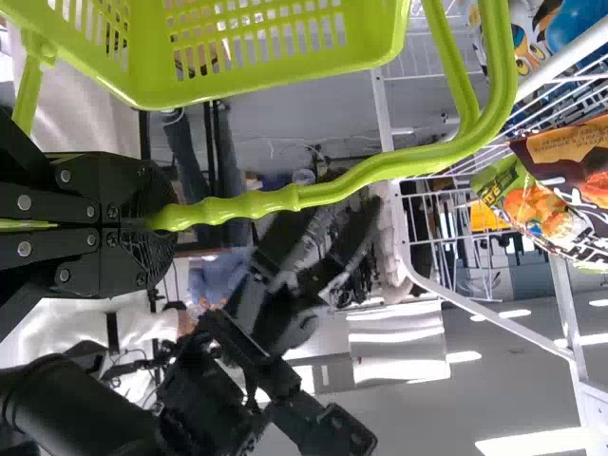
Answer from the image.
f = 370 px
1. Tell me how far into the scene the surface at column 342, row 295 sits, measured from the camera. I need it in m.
about 3.189 metres
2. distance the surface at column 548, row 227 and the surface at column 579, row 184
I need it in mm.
about 159 millimetres
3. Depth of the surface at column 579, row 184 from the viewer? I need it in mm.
about 355 millimetres
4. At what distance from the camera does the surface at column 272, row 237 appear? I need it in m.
about 0.245 metres
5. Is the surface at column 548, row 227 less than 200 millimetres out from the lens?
no
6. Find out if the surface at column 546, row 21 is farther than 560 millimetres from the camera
no
